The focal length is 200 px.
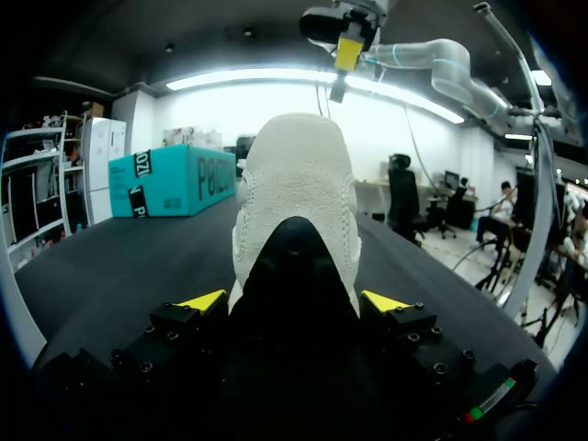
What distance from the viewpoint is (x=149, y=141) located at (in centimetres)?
267.2

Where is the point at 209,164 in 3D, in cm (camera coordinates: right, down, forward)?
(-22.5, -16.1, 46.5)

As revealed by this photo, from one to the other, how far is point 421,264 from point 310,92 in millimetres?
3486

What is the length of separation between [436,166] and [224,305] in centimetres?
459.7

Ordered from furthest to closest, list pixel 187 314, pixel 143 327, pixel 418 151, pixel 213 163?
pixel 418 151 → pixel 213 163 → pixel 143 327 → pixel 187 314

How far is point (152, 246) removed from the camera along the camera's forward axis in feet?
0.716

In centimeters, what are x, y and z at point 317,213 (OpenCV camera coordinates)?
(0.9, -0.5, 7.5)

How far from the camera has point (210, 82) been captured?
2.568m

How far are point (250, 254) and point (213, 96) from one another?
3.743 metres

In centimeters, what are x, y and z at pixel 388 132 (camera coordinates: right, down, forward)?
(173.2, -171.9, 300.5)

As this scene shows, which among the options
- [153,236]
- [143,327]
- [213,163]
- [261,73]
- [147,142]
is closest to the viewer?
[143,327]

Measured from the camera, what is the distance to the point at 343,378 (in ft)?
0.235

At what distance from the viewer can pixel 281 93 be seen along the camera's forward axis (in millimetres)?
2751

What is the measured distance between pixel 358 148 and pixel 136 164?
10.935 feet

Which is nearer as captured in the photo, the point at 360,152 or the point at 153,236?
the point at 153,236

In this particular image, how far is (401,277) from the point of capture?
0.169m

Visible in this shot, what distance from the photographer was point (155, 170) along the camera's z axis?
336 mm

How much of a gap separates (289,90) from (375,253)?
11.305 ft

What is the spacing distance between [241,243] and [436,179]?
4570 millimetres

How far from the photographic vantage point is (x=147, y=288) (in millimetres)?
130

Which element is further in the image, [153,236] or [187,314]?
[153,236]

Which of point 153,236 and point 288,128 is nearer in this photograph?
point 288,128

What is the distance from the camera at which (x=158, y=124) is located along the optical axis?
2.695 meters
